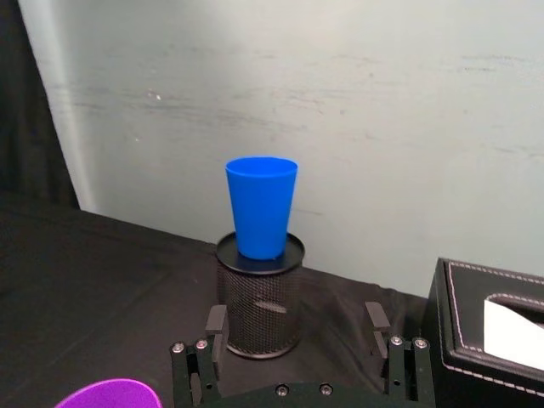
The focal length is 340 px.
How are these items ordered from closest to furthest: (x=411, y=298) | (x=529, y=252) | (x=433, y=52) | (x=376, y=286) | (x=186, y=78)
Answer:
(x=411, y=298)
(x=376, y=286)
(x=433, y=52)
(x=529, y=252)
(x=186, y=78)

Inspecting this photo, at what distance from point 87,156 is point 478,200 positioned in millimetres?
1005

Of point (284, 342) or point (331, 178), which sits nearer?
point (284, 342)

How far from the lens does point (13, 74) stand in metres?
0.787

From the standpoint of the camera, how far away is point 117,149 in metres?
0.923

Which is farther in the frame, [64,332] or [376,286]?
[376,286]

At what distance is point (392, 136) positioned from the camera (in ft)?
2.095

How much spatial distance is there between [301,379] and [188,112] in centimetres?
66.4

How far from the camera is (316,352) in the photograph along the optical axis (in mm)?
321

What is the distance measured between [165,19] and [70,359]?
0.700 metres

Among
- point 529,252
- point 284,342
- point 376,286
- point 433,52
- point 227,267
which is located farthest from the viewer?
point 529,252

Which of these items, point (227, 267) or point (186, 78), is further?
point (186, 78)

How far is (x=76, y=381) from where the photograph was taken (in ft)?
0.932

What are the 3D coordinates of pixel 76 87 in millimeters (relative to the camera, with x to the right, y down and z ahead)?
(-530, -319, 900)

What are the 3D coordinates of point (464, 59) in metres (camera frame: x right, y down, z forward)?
(0.322, -0.243, 0.553)

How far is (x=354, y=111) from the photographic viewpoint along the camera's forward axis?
0.650m

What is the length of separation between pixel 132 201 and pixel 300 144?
547mm

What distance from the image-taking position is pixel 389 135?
639mm

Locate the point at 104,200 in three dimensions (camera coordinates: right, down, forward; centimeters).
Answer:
(-50.8, -1.4, 101.7)

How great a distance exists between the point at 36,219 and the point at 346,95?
0.603 m

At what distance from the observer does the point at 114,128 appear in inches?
35.50

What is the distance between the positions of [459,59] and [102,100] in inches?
32.72

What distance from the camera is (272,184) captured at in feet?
0.859
